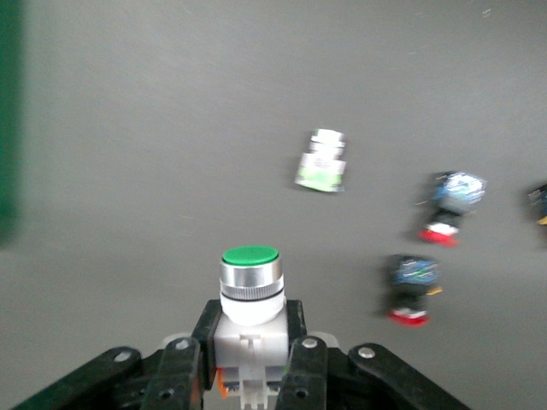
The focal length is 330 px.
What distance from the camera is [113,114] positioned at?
1.213ft

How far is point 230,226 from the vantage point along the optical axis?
1.272 ft

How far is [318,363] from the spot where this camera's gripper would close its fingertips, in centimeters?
6.5

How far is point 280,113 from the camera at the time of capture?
1.199 feet

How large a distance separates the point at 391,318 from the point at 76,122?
1.422 ft

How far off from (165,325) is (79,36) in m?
0.346

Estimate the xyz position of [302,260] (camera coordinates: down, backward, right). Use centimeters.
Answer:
(6.1, -39.2, 3.2)

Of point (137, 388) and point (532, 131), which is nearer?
point (137, 388)

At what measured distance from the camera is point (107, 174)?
381 millimetres

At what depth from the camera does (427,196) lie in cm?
37.6

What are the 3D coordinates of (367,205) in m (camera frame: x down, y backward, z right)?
(-0.004, -0.380, 0.104)

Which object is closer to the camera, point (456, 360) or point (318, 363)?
point (318, 363)

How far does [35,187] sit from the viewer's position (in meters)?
0.385

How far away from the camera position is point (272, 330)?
0.440 feet

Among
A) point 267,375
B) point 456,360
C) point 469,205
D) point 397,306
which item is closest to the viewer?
point 267,375

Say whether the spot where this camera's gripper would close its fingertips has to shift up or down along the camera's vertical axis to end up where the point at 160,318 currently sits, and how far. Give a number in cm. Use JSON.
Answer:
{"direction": "down", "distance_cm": 7.4}

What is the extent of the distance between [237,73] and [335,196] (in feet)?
0.574

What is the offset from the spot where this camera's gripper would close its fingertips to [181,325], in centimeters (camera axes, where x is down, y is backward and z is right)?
(8.2, -24.5, -10.7)

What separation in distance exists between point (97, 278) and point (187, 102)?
0.239 meters

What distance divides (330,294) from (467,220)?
0.180 metres

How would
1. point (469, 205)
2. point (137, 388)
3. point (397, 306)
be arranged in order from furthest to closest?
point (397, 306), point (469, 205), point (137, 388)

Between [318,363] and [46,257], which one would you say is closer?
[318,363]

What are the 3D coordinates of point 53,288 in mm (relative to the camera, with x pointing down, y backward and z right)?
(99, -406, -275)

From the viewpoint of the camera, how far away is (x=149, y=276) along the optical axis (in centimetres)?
40.0

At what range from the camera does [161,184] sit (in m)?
0.381

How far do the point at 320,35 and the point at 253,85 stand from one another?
8.8 cm

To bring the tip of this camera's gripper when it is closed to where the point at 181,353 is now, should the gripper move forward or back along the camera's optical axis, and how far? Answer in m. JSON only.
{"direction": "back", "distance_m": 0.051}
